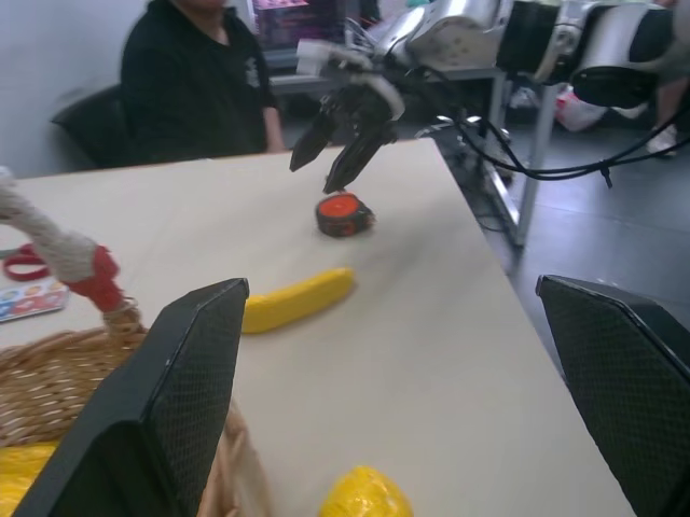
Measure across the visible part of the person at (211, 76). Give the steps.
True span ≈ 35.7 cm
Edges: (120, 85), (268, 71)
Apparent span = √((268 − 120)² + (85 − 71)²) = 149 px
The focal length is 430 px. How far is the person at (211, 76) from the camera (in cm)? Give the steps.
Depth = focal length × true span / apparent span = 430 × 35.7 / 149 = 103.0 cm
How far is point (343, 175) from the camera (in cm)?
43.4
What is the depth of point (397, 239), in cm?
48.5
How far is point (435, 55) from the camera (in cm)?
37.9
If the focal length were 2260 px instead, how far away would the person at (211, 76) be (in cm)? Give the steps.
Depth = focal length × true span / apparent span = 2260 × 35.7 / 149 = 541.5 cm
